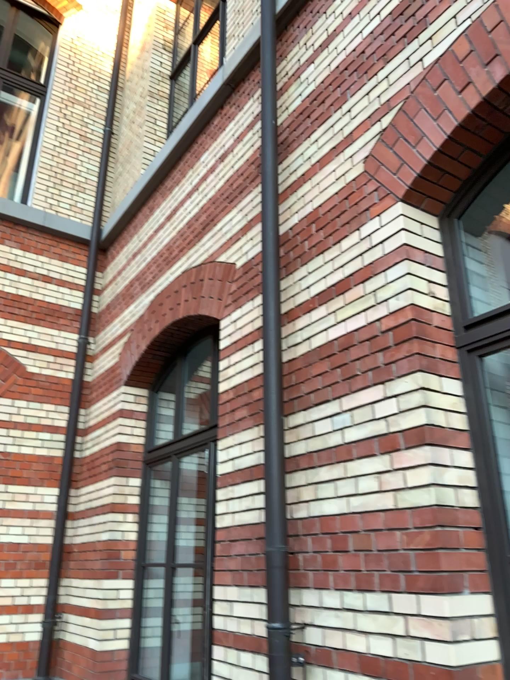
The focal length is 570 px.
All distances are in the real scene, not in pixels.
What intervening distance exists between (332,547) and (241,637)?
0.80m

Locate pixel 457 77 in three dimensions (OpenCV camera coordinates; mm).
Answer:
(831, -1048, 2320)

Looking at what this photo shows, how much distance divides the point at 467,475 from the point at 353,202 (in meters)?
1.35

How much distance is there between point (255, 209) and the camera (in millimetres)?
3484

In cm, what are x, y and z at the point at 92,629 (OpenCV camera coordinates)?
(-121, 223, 426)

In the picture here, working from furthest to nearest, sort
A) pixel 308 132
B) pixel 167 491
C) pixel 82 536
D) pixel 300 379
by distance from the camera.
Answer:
pixel 167 491
pixel 82 536
pixel 308 132
pixel 300 379

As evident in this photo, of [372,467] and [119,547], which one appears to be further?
[119,547]

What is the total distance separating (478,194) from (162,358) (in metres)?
3.01

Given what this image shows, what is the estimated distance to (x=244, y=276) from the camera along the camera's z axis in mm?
3434

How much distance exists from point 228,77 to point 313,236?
79.3 inches

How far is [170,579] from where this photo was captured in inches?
176

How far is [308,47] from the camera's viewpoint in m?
3.39

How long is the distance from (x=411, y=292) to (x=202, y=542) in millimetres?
2235

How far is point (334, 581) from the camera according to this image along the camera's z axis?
88.4 inches

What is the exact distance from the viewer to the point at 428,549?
199 cm

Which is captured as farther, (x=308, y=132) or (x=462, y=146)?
(x=308, y=132)

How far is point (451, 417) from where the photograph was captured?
85.6 inches

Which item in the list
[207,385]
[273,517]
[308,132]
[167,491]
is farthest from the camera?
[167,491]

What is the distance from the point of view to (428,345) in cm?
230

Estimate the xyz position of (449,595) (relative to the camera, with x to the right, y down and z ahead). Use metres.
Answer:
(0.67, 0.89, 1.93)

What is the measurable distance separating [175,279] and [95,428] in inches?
59.0

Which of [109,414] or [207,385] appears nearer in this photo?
[207,385]

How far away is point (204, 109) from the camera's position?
14.8ft
